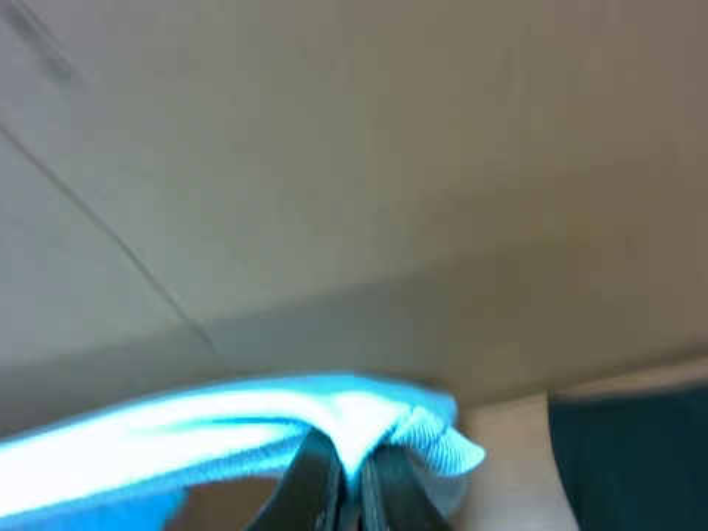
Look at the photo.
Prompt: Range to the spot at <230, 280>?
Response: 37.4 centimeters.

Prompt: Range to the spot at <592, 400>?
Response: 55.3 centimeters.

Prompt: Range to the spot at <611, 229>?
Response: 38.2 centimeters.

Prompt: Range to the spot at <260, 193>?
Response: 31.4 centimeters.

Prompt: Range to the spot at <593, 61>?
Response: 27.2 centimeters.

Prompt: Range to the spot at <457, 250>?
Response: 38.0 centimeters.

